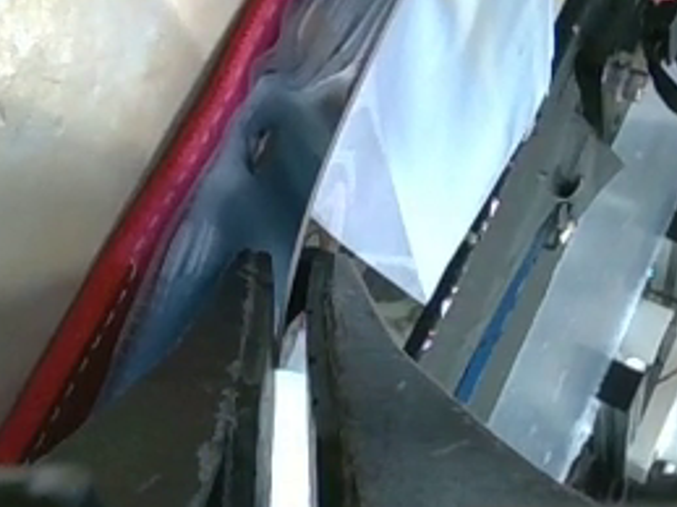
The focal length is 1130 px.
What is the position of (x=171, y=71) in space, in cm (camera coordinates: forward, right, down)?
(12.6, -1.9, -2.1)

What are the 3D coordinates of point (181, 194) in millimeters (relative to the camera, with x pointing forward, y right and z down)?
(136, -19, -7)

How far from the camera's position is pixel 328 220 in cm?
15.7

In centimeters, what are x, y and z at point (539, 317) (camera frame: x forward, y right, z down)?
(44.7, 7.7, 2.4)

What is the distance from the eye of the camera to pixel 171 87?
5.01 inches

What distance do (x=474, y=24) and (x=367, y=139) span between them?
3.3cm

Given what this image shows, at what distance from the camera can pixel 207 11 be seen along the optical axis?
128 millimetres

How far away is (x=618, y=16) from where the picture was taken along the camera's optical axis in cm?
33.0

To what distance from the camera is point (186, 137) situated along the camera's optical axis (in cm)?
13.4

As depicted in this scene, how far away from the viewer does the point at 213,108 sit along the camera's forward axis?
0.135 metres

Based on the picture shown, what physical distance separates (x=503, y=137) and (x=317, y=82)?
7.9cm

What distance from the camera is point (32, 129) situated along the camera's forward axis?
0.350ft

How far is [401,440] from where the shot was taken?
8.7 cm

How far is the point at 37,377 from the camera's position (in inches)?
4.88
